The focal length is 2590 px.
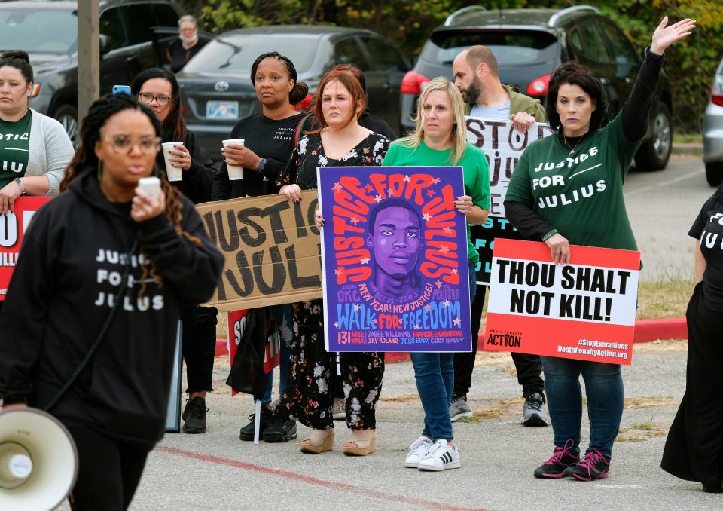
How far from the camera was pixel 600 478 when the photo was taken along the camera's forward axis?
11.7 m

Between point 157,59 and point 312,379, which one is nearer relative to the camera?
point 312,379

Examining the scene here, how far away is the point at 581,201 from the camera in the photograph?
11414mm

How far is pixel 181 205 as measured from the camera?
7.52 meters

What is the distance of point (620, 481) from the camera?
11.6 metres

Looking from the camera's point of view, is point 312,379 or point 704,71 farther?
point 704,71

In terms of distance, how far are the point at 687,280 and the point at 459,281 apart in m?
8.48

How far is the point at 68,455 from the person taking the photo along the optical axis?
6.80 metres

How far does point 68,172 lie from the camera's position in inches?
304

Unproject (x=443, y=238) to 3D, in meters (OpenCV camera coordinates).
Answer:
(0.39, -0.08, 12.13)

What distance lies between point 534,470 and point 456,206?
1.27 m

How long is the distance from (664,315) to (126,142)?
38.1 feet

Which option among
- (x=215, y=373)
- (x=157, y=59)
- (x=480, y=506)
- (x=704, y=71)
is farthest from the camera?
(x=704, y=71)

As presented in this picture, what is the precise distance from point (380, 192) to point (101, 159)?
4883 mm

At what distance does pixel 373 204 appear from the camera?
1219 cm

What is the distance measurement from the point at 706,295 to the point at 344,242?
2006mm

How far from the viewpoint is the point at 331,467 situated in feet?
39.8

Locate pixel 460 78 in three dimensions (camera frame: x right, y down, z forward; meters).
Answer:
(0.55, -0.99, 14.51)

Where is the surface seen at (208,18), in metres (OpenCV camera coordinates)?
(-2.50, -3.88, 42.41)

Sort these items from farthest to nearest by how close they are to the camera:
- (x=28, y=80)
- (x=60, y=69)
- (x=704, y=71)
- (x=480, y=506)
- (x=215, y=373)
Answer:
(x=704, y=71), (x=60, y=69), (x=215, y=373), (x=28, y=80), (x=480, y=506)

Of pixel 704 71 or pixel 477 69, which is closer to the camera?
pixel 477 69

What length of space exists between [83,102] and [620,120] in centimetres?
889

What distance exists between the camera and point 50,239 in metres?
7.15
